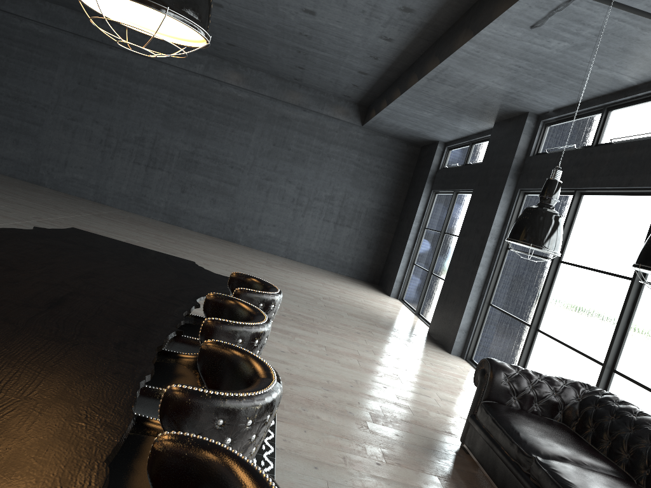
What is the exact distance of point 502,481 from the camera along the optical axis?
393cm

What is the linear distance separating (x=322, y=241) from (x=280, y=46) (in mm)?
5352

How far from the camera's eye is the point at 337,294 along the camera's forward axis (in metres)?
11.1

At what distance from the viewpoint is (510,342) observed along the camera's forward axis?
24.3 ft

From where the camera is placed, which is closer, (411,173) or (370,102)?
(370,102)

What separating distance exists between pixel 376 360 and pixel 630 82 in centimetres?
418

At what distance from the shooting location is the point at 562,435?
421 centimetres

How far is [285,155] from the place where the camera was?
47.4 ft

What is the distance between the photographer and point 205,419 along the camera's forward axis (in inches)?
51.7

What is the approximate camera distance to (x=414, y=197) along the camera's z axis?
1385 cm

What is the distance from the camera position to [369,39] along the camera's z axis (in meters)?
8.95

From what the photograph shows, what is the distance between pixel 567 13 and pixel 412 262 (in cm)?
861

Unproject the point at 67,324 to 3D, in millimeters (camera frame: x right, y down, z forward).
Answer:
(-922, 307, 2011)

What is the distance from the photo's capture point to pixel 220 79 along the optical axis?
14003 millimetres

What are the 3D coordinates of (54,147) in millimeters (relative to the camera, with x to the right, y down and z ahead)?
(-6725, -2263, 13983)

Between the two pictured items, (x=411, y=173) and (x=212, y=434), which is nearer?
(x=212, y=434)

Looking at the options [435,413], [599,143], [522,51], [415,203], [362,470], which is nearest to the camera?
[362,470]

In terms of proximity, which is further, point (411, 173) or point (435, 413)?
point (411, 173)

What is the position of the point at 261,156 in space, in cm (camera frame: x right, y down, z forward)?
(-163, -209, 1441)

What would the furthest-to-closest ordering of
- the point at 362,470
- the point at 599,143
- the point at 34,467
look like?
the point at 599,143 → the point at 362,470 → the point at 34,467

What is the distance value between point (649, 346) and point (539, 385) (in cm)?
114

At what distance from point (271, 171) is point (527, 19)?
32.0 feet

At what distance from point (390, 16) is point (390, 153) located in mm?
7027
